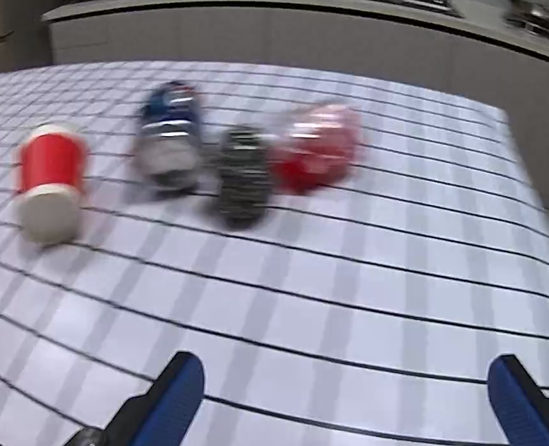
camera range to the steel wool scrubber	265mm.
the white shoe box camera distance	Not visible.
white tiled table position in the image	[353, 301]
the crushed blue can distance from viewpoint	277mm.
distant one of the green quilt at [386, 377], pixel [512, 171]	Not in view.
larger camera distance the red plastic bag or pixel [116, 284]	The red plastic bag.
